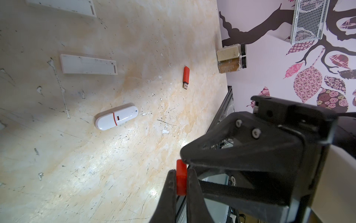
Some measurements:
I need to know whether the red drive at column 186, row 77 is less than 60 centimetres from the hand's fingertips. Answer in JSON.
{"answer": true}
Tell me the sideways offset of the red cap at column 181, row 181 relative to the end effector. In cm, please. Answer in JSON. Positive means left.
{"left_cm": -0.1}
